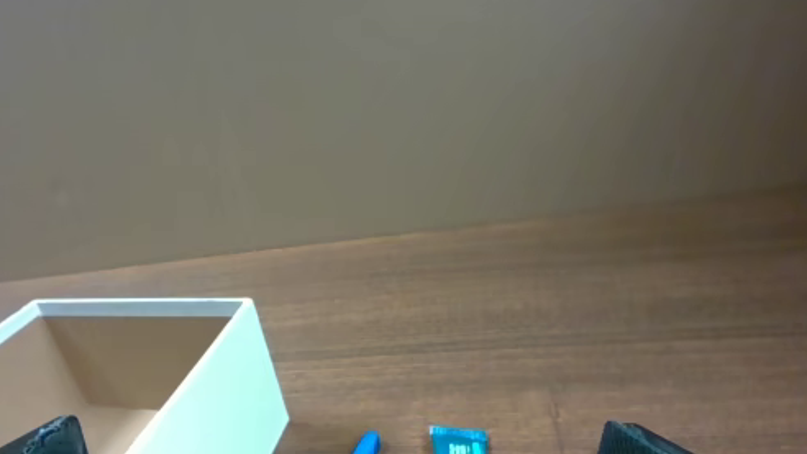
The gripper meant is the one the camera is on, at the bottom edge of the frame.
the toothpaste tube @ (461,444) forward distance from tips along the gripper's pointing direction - 6.7 inches.
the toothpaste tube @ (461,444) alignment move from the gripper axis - 2.4 inches to the right, then 6.6 inches down.
